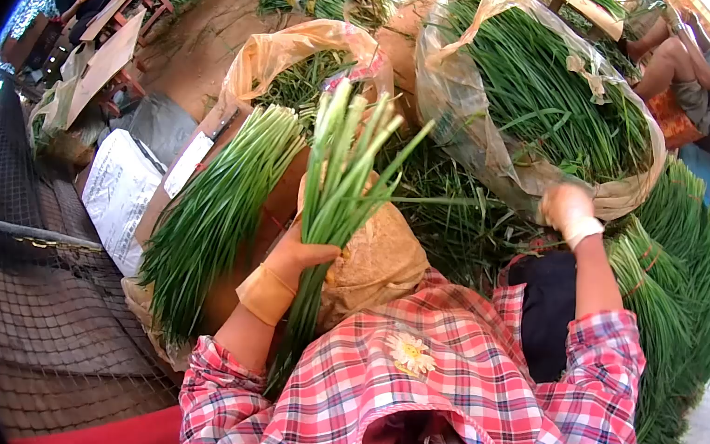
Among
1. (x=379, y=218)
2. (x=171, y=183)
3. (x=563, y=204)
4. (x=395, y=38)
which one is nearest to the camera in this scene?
(x=563, y=204)

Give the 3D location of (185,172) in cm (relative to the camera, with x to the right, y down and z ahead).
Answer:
(-40.6, -12.0, 58.8)

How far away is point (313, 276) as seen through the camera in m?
0.348

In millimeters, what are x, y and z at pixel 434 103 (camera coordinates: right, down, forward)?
(176, -276, 603)

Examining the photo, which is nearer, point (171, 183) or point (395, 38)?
point (171, 183)

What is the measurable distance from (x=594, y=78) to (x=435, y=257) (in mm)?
572

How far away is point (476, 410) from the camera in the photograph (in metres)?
0.188

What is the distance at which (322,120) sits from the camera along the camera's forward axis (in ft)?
1.084

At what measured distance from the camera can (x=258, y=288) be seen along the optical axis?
0.319 m

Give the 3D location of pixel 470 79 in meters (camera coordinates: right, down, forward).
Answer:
(0.203, -0.265, 0.448)

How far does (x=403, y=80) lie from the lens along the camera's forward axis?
0.842 metres

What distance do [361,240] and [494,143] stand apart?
1.014 ft

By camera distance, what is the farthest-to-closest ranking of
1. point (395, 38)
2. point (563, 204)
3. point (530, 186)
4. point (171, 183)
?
point (395, 38) → point (171, 183) → point (530, 186) → point (563, 204)

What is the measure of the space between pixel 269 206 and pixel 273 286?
253 mm

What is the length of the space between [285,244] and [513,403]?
0.300 meters

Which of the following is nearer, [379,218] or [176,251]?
[379,218]

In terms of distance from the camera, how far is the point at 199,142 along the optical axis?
23.47 inches

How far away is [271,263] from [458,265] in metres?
0.523

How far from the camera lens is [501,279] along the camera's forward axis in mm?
690

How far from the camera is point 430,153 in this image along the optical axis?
79.4 cm

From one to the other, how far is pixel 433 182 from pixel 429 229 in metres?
0.140

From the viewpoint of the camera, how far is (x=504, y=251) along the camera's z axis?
675mm
